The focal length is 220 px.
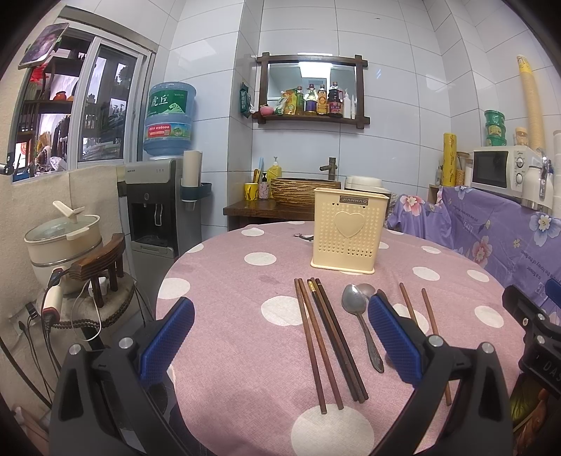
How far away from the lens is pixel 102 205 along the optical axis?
29.72 inches

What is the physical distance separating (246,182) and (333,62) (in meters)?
1.08

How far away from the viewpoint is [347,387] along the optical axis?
0.17 meters

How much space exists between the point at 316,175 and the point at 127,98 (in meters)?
1.31

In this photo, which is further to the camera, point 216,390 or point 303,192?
point 303,192

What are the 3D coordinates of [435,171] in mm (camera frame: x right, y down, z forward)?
(1126, -467, 1222)

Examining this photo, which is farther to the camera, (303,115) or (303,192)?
(303,115)

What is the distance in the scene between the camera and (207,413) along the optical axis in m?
0.13

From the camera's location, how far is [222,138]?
102.6 centimetres

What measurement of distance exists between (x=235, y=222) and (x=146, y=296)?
698mm

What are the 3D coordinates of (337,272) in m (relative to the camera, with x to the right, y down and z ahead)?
(0.113, 0.073, 0.418)

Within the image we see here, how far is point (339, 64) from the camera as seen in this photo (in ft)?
3.68

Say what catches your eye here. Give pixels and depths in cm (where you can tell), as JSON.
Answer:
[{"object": "cream perforated utensil holder", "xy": [347, 232], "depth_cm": 39.4}, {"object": "metal spoon", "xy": [361, 324], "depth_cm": 25.8}, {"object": "wooden sink stand", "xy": [257, 208], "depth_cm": 105.5}, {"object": "water dispenser", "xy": [158, 207]}, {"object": "stool", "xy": [111, 307], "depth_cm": 39.7}, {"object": "round pink dotted table", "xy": [245, 358], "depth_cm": 20.4}]

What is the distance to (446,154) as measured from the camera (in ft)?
3.29

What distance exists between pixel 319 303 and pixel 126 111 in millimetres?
1303

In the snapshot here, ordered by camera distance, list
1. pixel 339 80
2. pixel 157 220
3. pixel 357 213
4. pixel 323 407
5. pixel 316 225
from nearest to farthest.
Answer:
pixel 323 407, pixel 357 213, pixel 316 225, pixel 157 220, pixel 339 80

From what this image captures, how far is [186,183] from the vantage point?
892 mm

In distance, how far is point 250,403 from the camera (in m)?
0.15
